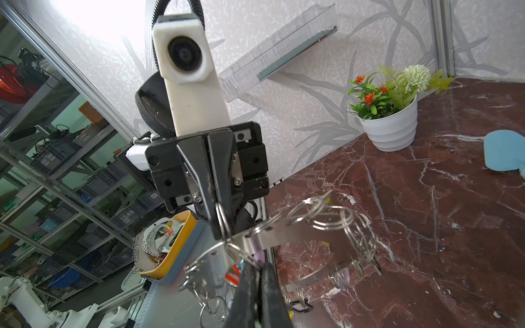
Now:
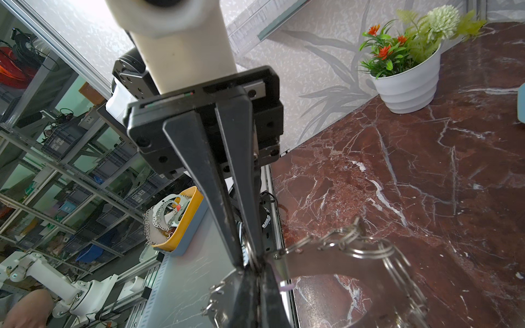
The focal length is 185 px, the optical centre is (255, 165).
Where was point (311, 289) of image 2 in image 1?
[303, 325]
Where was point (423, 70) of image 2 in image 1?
[403, 115]
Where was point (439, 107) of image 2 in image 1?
[419, 148]
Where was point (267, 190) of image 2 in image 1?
[261, 218]
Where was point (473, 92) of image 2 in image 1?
[447, 137]
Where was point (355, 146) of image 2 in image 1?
[345, 179]
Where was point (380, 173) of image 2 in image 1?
[369, 207]
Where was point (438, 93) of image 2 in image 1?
[417, 135]
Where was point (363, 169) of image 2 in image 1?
[353, 202]
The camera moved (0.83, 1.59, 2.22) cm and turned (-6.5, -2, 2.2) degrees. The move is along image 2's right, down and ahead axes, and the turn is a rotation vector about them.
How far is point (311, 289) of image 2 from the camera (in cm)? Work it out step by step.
In image 1: (303, 325)
Lens distortion: small, but non-square pixels can throw off triangulation
Depth ~ 34.0 cm
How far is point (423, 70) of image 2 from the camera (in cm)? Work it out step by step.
In image 1: (403, 115)
Lens distortion: small, but non-square pixels can throw off triangulation
Depth ~ 38.4 cm
